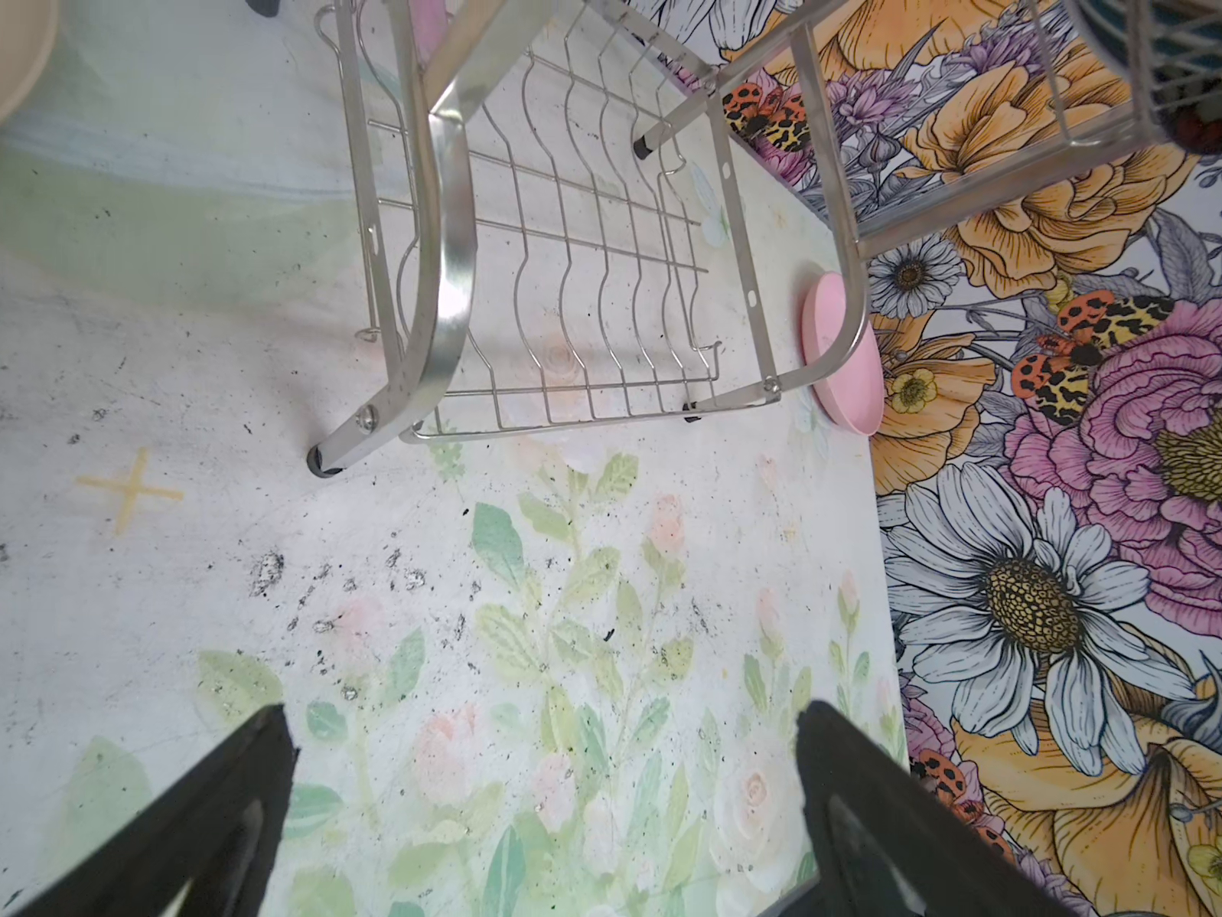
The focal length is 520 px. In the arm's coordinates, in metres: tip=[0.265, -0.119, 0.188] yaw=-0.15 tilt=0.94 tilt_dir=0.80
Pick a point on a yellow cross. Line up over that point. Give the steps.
Yellow cross: pixel (131, 491)
Where the gripper would land: (293, 652)
Offset right in the picture ≈ -0.066 m
Offset up in the picture ≈ 0.061 m
Picture right, in the arm's axes = (cos(yaw), sin(yaw)) = (cos(-0.15), sin(-0.15)) = (0.989, -0.149)
Picture up, in the arm's axes = (-sin(yaw), cos(yaw)) = (0.149, 0.989)
Move = offset right * picture right + offset up * picture up = -0.066 * (0.989, -0.149) + 0.061 * (0.149, 0.989) = (-0.056, 0.070) m
New position = tip + move = (0.265, -0.119) + (-0.056, 0.070) = (0.209, -0.049) m
Distance to move = sqrt((-0.056)^2 + 0.070^2) = 0.090 m
Lined up to begin with (within 0.02 m)? 0.090 >= 0.02, so no
